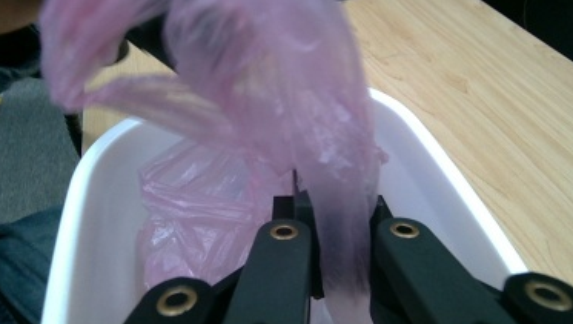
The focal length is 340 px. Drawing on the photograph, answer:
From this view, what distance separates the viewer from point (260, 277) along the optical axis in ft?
0.192

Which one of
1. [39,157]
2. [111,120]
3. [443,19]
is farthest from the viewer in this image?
[39,157]

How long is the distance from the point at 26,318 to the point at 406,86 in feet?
1.424

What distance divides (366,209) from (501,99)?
388 millimetres

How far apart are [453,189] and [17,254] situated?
0.392 meters

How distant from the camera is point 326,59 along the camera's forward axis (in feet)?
0.289

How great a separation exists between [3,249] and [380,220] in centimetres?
40.1

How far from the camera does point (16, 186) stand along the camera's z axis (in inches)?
42.31

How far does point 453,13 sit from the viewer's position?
0.503 metres

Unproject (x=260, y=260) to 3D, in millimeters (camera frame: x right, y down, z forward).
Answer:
(-5, 18, 63)

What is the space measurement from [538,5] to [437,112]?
4.348ft

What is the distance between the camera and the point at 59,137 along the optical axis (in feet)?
4.003

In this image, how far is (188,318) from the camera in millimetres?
53

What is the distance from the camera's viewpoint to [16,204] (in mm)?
1031

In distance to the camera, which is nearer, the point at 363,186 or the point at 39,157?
the point at 363,186

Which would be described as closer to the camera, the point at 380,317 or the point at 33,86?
the point at 380,317

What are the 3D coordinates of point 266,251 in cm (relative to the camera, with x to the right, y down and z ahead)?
(-0.4, 1.7, 6.5)

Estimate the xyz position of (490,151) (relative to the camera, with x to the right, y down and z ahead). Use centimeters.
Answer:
(20.5, -1.1, 32.8)

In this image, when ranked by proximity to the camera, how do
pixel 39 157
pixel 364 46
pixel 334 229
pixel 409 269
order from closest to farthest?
pixel 409 269
pixel 334 229
pixel 364 46
pixel 39 157

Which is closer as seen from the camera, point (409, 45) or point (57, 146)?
point (409, 45)

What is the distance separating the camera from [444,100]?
0.373 m

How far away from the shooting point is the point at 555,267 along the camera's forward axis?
0.833 ft

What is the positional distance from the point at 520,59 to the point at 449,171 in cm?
42.9
